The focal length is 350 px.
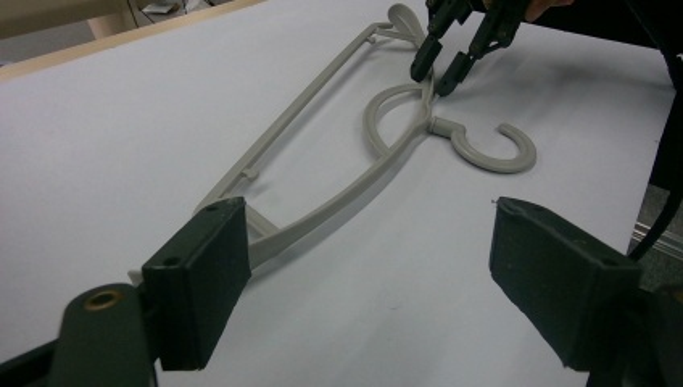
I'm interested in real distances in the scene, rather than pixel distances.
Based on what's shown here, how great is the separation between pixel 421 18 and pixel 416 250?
14.65 inches

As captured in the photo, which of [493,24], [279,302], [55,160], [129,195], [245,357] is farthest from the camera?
[493,24]

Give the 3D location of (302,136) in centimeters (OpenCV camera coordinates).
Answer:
(-3.2, -4.6, 28.4)

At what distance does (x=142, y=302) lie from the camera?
6.7 cm

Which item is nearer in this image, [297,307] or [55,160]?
[297,307]

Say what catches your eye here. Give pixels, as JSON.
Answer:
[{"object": "hanger", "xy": [355, 192]}]

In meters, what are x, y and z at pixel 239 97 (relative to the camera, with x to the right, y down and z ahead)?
(-0.095, -0.089, 0.324)

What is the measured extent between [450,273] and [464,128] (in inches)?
5.47

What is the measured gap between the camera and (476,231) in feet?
0.721

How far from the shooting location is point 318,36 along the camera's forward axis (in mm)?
425

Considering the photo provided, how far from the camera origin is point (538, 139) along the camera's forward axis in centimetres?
29.0

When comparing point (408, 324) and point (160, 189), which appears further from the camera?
point (160, 189)

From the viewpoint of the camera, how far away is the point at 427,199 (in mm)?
238

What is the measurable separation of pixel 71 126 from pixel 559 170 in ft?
1.282

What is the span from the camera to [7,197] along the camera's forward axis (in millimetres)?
228

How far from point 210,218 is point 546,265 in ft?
0.262

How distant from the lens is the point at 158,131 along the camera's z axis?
11.15 inches

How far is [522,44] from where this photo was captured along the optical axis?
1.387 feet
